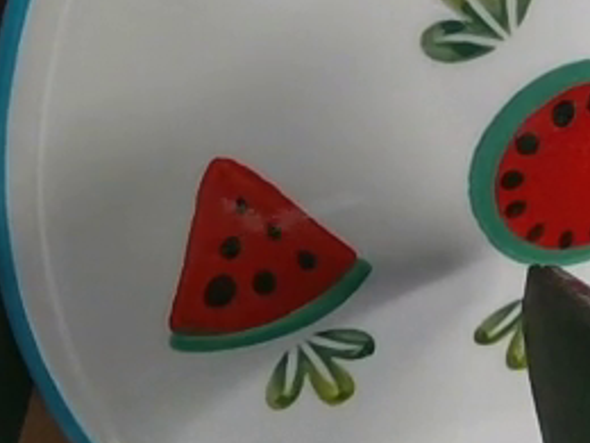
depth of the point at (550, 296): 13.3 cm
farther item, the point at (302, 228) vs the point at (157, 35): The point at (302, 228)
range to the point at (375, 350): 16.4 cm
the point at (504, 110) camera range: 14.6 cm
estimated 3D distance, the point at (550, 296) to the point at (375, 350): 4.1 cm
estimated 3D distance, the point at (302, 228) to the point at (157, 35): 4.1 cm
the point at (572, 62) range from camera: 14.5 cm
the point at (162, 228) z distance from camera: 13.8 cm
